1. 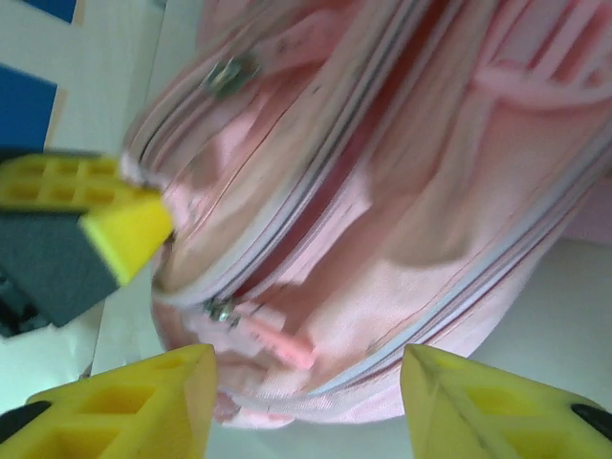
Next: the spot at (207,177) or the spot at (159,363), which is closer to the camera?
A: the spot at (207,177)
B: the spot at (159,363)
B
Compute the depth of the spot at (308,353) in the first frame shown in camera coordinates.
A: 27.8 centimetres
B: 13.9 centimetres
B
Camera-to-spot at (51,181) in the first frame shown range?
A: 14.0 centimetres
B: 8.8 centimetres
A
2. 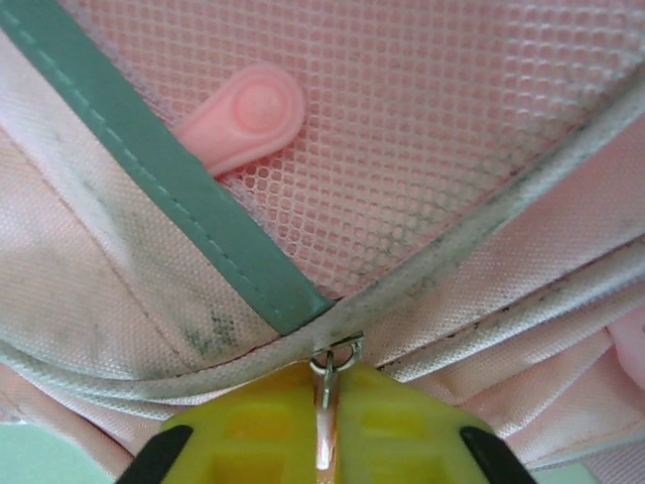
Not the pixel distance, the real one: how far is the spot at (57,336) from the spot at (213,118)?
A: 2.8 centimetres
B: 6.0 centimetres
B
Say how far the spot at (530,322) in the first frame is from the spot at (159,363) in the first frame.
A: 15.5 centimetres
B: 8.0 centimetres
A
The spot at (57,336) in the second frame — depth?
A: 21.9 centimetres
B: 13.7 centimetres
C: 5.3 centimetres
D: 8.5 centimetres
D
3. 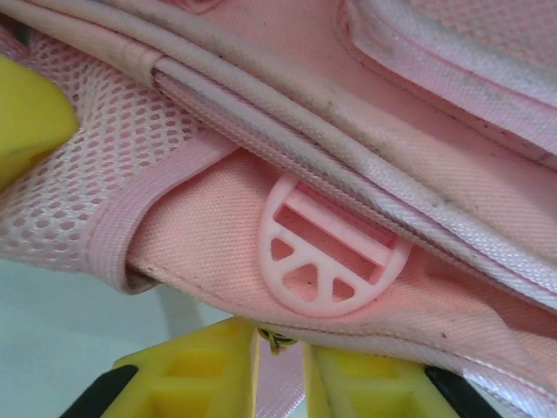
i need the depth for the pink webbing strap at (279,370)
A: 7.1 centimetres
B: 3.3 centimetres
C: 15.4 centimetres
C
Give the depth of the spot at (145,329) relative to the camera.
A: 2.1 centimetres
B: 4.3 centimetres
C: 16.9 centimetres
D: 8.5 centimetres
C
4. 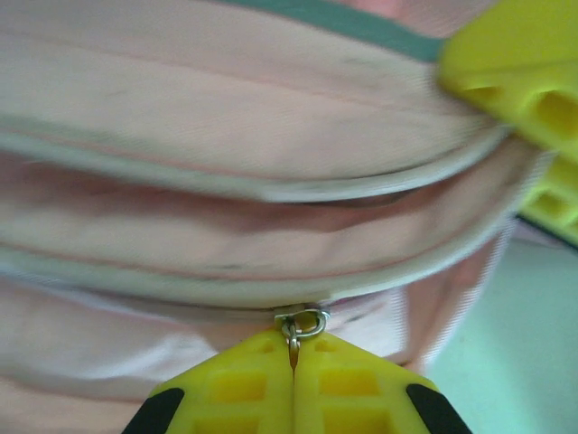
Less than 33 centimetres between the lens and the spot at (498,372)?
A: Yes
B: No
A
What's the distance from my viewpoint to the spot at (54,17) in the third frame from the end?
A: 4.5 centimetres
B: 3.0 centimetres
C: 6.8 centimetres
C
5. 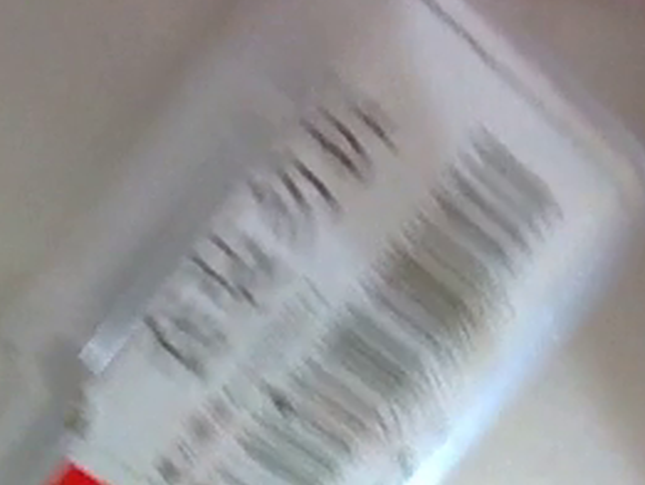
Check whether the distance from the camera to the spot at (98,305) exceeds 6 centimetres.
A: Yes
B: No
A
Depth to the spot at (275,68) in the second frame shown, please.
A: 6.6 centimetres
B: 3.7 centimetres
A
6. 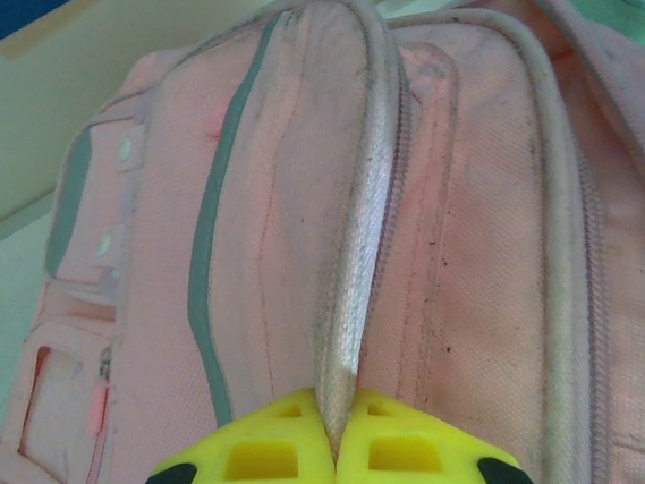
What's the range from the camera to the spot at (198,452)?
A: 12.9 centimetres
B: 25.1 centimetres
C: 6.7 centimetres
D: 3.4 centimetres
C
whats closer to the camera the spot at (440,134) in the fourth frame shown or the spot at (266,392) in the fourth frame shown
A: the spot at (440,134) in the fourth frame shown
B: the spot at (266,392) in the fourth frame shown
B
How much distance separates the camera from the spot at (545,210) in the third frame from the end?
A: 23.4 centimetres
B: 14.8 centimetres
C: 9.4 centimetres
C
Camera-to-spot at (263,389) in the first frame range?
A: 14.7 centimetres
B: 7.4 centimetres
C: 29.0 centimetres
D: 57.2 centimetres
A
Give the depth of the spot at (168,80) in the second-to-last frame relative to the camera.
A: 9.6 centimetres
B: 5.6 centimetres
A
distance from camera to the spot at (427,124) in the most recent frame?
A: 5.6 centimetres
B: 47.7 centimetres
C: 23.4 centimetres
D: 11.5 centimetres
D
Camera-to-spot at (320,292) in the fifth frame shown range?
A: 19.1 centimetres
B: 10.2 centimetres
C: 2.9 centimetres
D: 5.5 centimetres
B
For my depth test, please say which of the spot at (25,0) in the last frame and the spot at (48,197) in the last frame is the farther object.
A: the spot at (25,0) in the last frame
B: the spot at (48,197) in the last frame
B
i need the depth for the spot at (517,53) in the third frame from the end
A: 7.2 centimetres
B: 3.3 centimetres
A
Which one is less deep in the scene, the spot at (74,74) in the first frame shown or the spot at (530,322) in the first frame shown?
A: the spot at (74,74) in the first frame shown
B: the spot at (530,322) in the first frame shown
B
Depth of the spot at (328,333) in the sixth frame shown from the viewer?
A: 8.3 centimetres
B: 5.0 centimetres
A
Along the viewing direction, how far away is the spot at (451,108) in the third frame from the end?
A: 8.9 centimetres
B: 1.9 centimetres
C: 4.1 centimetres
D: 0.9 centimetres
A
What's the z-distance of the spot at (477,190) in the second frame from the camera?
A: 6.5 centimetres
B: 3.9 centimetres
A
